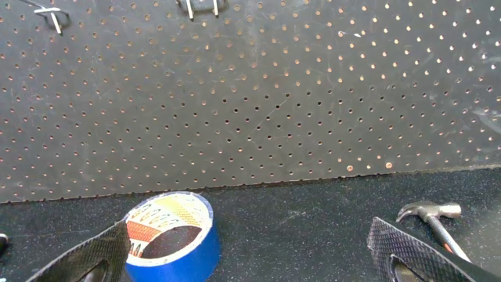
<question>In tool terms, how much left/right and up/down until the tool tip points at the tape located at (x=173, y=234)?</question>
<answer>Left: 8.8 centimetres, then down: 15.5 centimetres.</answer>
<question>how far forward must the claw go to be level with the tape located at (x=173, y=234)</question>
<answer>13.2 centimetres.</answer>
